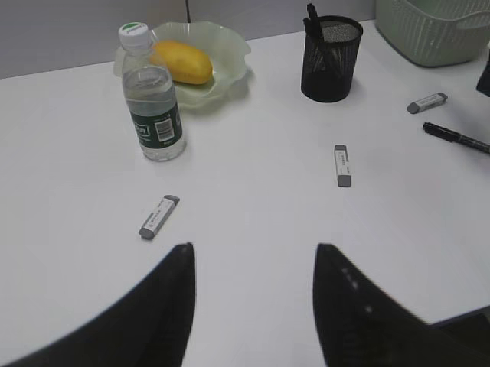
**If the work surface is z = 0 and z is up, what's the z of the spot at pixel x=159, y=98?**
96 mm.

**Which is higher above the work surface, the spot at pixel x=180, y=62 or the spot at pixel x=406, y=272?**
The spot at pixel x=180, y=62.

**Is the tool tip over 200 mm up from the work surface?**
Yes.

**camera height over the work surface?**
356 mm.

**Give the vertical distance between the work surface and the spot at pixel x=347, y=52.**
82 mm.

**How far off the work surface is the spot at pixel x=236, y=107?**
0 mm.

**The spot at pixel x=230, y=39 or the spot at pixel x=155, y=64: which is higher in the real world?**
The spot at pixel x=155, y=64.

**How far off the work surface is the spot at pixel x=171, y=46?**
55 mm.

